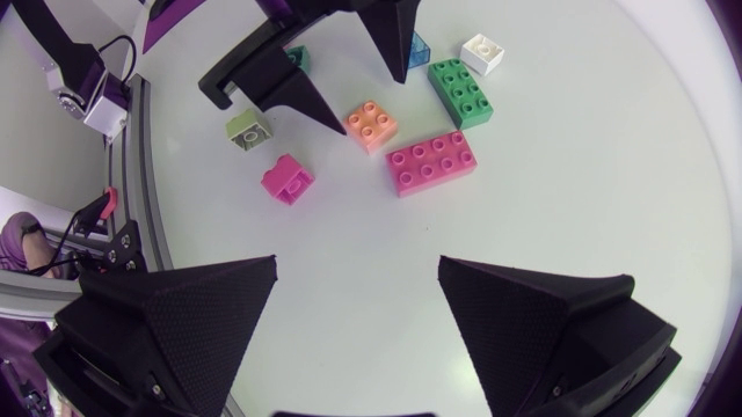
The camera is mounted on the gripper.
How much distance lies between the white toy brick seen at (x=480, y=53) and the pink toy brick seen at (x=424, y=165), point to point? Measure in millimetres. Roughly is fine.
Approximately 129 mm
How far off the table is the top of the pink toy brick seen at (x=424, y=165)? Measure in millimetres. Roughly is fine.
Approximately 23 mm
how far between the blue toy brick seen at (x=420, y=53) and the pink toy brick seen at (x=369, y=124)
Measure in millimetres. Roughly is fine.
Approximately 88 mm
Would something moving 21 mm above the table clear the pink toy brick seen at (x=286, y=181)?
Nope
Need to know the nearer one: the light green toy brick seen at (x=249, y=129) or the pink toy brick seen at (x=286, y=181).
The pink toy brick
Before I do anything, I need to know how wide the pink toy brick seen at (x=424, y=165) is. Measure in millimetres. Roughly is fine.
Approximately 33 mm
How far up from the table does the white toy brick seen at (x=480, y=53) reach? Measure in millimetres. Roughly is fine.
Approximately 23 mm
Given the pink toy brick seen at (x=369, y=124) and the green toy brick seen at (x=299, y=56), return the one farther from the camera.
The green toy brick
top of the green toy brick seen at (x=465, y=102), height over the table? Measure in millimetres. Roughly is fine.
Approximately 23 mm
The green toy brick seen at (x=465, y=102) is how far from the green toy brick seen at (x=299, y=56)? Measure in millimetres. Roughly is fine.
Approximately 166 mm
